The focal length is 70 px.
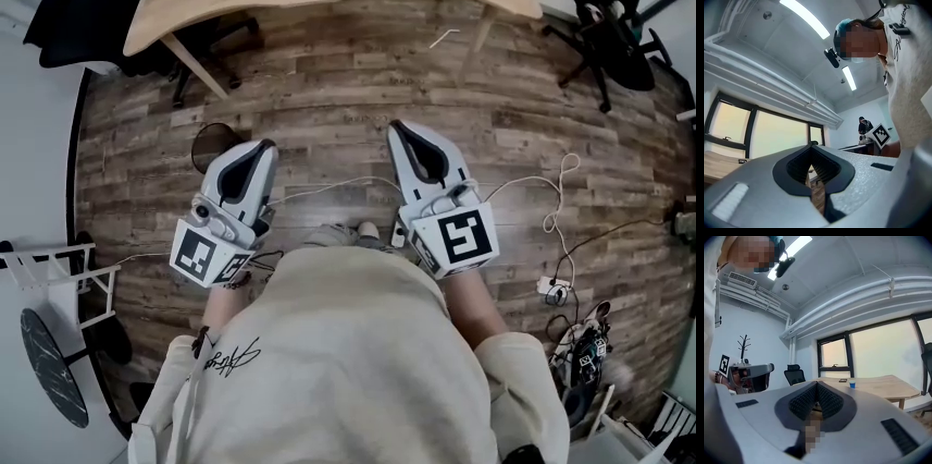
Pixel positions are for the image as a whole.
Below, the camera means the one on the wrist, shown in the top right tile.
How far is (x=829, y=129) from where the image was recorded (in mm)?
2903

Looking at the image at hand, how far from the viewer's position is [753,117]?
103.0 centimetres

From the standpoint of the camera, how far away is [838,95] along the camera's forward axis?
359.3 centimetres

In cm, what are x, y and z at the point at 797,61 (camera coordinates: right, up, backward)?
(-63.1, 170.7, -178.0)

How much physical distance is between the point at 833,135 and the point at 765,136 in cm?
265.7

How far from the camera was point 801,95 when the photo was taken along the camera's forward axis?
1349mm

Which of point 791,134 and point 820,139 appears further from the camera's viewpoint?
point 820,139

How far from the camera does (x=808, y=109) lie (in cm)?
208.3

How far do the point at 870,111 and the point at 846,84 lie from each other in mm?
1660

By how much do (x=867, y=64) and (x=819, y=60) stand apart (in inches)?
76.91

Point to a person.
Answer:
[865, 127]

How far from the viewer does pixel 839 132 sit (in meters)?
3.413

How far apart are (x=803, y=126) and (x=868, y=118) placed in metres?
2.884

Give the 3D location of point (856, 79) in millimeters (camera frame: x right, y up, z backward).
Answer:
(1749, 1564, -2650)

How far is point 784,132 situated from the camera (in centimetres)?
162.7

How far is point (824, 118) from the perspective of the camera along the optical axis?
2.797 meters

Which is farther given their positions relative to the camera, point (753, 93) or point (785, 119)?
point (785, 119)
